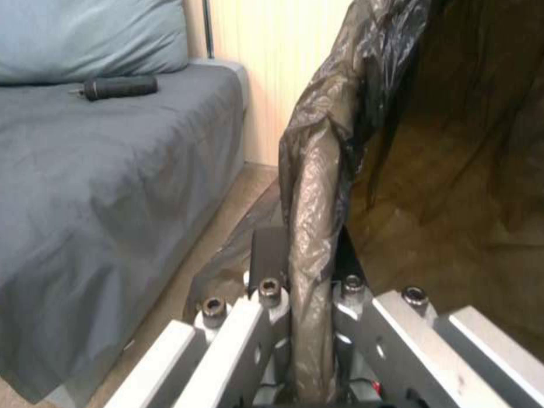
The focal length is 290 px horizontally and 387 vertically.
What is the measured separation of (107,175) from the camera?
0.448 m

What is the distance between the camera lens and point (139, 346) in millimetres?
575

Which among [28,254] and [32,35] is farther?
[32,35]

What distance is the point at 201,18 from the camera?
91.9 centimetres

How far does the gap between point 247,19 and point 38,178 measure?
26.51 inches

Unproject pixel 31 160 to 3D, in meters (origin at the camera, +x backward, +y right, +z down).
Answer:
(-0.461, -0.395, -0.054)

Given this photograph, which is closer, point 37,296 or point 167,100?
point 37,296

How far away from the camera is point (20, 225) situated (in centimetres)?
35.1

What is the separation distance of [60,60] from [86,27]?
0.094 metres

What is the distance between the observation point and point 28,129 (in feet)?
1.804

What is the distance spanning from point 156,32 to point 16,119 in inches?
14.68

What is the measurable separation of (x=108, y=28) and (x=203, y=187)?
17.01 inches

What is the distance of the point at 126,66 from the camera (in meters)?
0.780

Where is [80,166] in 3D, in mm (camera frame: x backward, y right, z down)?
(-451, -305, -45)

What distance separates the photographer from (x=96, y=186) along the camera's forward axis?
0.426 meters

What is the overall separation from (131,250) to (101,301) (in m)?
0.076

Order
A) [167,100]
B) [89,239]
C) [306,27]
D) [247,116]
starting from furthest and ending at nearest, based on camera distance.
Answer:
[247,116]
[306,27]
[167,100]
[89,239]

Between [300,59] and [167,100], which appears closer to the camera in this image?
[167,100]

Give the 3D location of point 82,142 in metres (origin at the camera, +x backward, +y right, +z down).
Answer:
(-0.510, -0.343, -0.083)

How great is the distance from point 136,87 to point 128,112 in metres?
0.110

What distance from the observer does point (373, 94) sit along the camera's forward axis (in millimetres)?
132

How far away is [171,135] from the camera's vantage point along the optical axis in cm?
57.9

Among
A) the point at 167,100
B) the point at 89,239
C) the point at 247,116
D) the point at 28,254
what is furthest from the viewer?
the point at 247,116
